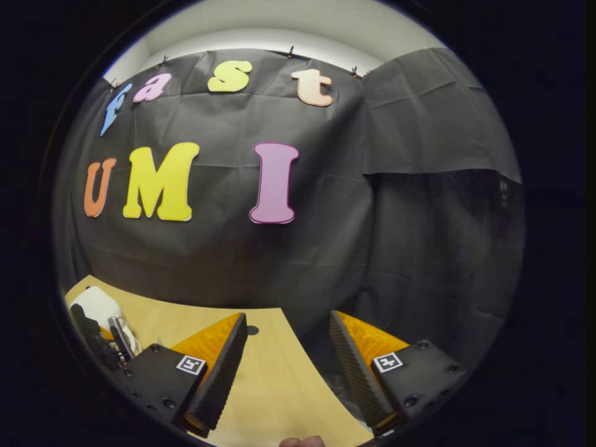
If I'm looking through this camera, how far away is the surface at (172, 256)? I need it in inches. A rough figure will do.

It's 24 in away.

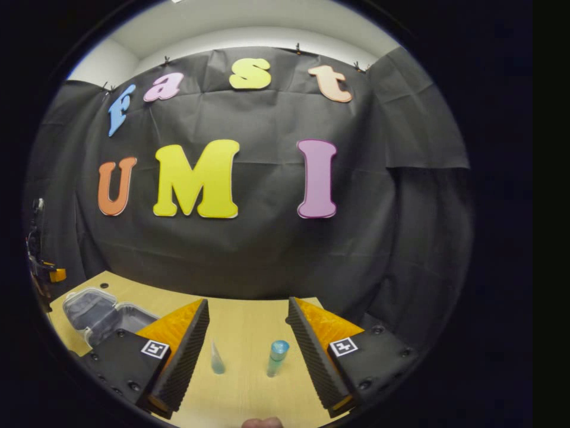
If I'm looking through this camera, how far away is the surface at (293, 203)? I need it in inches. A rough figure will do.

It's 27 in away.

